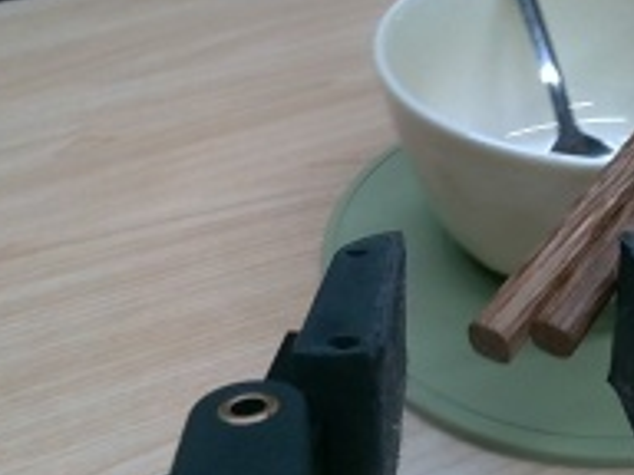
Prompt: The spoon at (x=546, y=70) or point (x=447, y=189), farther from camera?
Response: The spoon at (x=546, y=70).

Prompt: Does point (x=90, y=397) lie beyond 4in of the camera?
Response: Yes.

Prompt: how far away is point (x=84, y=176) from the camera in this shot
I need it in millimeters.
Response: 288mm.

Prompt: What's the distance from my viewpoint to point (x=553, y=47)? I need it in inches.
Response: 8.2in.

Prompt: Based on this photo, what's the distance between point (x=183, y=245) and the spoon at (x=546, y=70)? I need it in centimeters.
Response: 12.9cm.

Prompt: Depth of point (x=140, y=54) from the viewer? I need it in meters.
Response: 0.363m.

